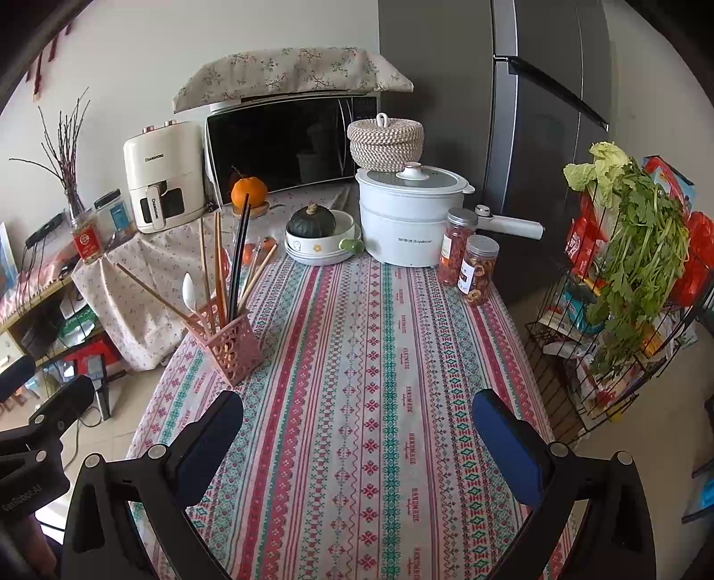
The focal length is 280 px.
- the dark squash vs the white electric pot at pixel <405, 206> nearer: the white electric pot
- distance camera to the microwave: 57.3 cm
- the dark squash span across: 9.6 cm
